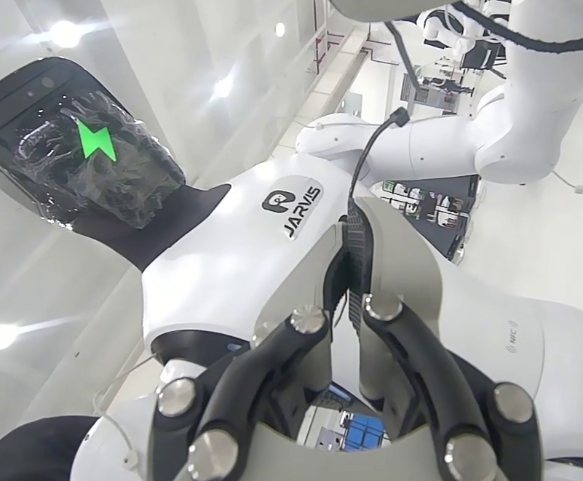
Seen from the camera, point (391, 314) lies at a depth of 83 millimeters.
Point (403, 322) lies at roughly 81 millimeters from the camera.
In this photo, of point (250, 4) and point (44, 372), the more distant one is point (250, 4).
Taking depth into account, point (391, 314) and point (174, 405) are 51 millimeters apart.
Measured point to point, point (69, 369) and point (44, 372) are 225 millimeters apart.
